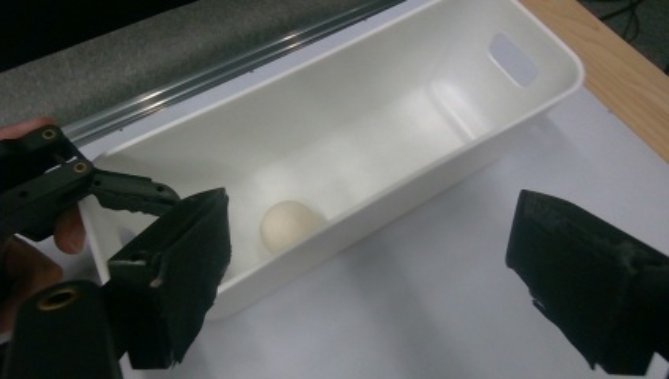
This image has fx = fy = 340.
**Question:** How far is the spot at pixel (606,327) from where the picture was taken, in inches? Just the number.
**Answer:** 2.5

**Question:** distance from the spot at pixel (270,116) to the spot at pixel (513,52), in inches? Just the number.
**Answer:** 9.5

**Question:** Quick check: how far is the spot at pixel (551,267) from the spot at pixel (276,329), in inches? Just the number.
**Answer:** 7.8

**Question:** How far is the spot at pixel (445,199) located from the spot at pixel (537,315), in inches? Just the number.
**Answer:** 3.9

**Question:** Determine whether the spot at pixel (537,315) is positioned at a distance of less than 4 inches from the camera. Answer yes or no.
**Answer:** No.

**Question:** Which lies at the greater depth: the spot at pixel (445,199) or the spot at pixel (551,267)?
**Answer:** spot at pixel (445,199)

